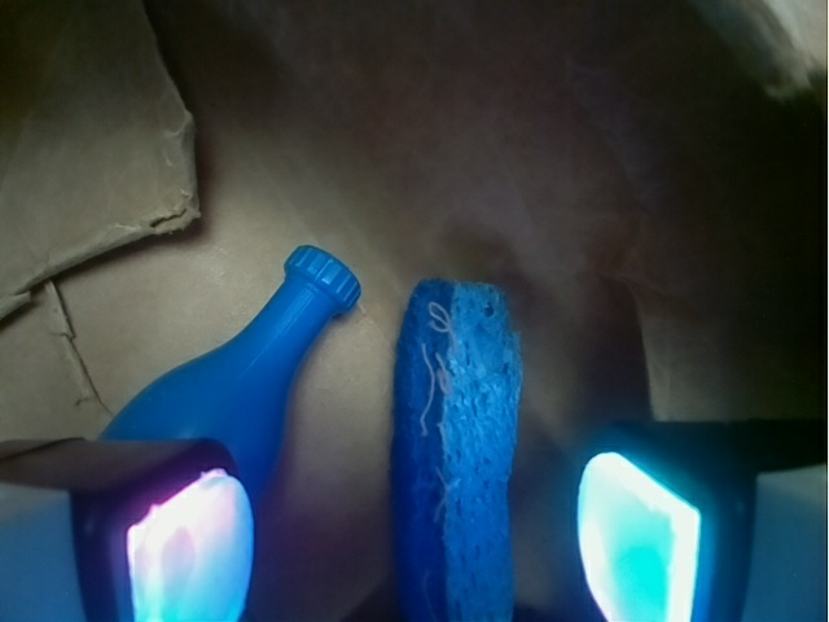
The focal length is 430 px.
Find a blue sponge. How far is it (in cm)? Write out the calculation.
Pixel: (459, 369)
Edges: (393, 449), (512, 453)
Size in pixels = sqrt((512 - 393)^2 + (453 - 449)^2) = 119 px
True size ≈ 2.4 cm
Depth = focal length * true size / size in pixels = 430 * 2.4 / 119 = 8.7 cm
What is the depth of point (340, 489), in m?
0.10
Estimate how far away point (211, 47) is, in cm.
10.3
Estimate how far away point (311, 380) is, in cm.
10.1
